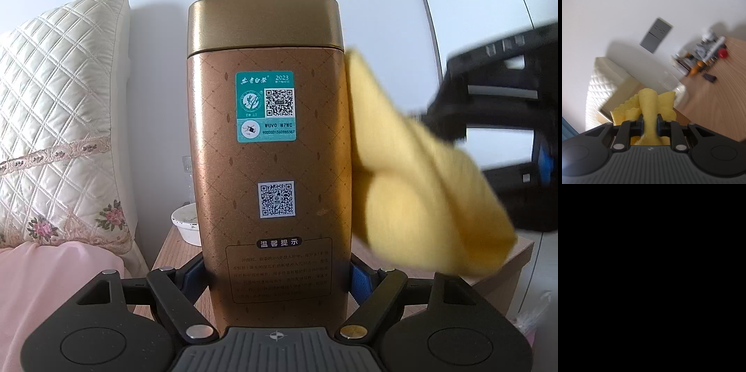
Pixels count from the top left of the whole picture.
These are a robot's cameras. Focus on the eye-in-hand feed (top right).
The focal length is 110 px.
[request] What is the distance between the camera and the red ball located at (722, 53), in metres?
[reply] I'd estimate 0.250 metres.
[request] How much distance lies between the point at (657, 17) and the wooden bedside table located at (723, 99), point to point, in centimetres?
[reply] About 43.0 centimetres.
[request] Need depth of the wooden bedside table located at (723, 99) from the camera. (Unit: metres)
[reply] I'd say 0.179 metres.
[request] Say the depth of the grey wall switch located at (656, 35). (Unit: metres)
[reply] It's 0.447 metres away.
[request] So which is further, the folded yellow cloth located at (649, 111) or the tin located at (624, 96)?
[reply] That would be the tin.
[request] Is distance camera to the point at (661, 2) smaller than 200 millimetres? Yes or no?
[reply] No.
